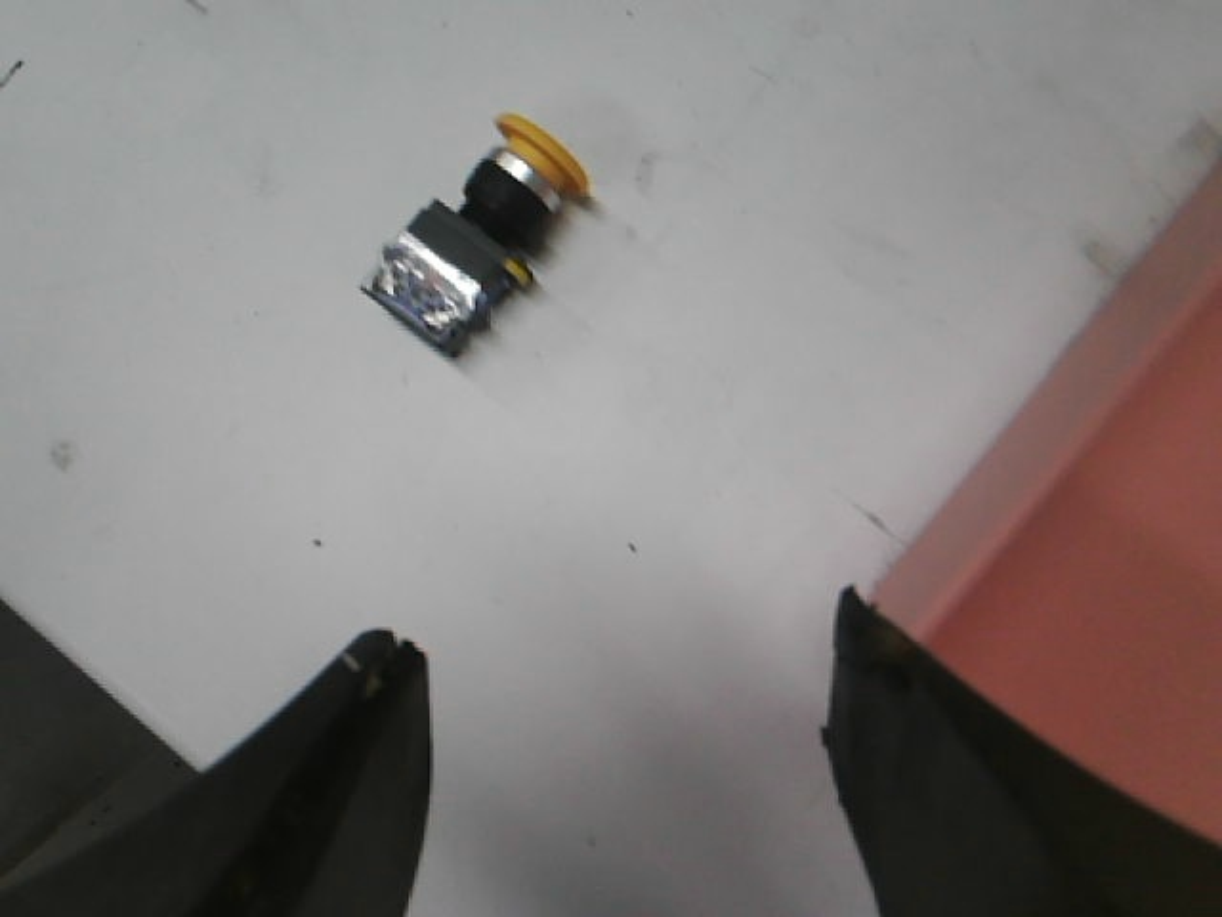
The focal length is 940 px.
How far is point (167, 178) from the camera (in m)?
0.338
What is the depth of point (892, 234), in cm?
32.8
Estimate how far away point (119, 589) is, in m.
0.319
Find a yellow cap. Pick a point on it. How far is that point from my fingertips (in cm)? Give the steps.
Where the fingertips would meet: pixel (629, 694), depth ~ 11.7 cm
Yellow cap: pixel (527, 142), depth ~ 30.3 cm
Ahead = object depth - fingertip depth = 30.3 - 11.7 = 18.6 cm
Right of the fingertips ~ -2.8 cm
Down from the fingertips ~ -12.6 cm
Total distance = sqrt(ahead**2 + right**2 + down**2) = sqrt(18.6**2 + (-2.8)**2 + (-12.6)**2) = 22.6 cm
